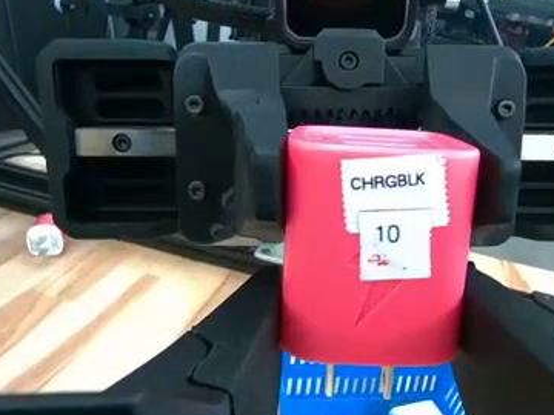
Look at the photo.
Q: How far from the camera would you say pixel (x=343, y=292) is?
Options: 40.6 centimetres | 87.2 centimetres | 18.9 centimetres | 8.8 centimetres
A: 8.8 centimetres
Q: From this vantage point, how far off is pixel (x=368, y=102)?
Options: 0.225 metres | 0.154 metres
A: 0.154 metres
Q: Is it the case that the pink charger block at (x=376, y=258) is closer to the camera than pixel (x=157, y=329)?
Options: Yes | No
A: Yes
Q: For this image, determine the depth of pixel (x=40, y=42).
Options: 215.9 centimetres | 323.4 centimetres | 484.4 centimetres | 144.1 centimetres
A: 323.4 centimetres
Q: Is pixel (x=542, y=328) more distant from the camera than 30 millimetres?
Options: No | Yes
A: Yes
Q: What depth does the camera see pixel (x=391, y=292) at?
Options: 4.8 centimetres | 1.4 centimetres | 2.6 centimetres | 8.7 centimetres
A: 8.7 centimetres
